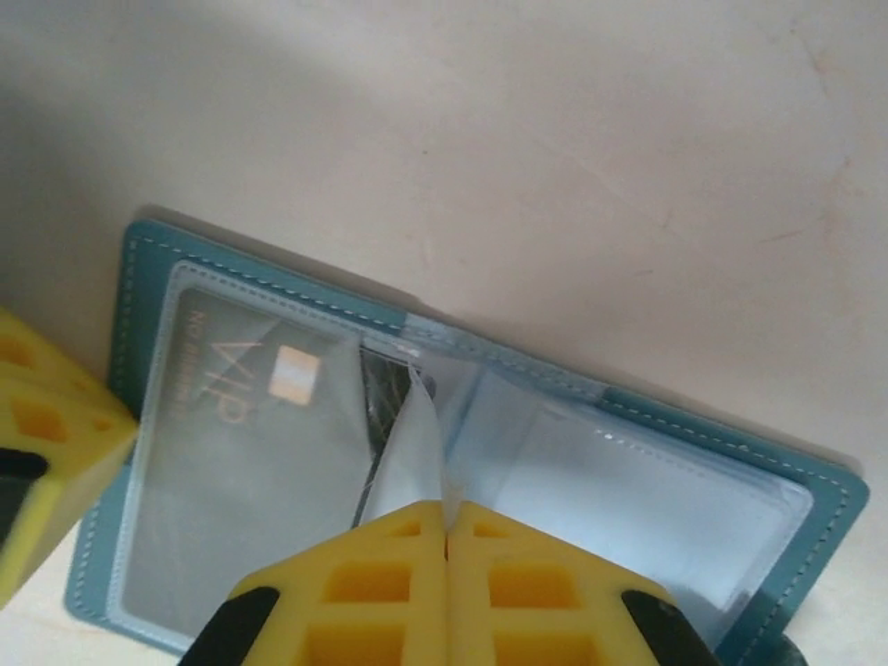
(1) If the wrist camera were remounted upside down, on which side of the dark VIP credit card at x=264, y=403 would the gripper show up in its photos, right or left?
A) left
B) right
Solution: A)
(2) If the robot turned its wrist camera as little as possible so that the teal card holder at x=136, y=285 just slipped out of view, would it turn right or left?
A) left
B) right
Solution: B)
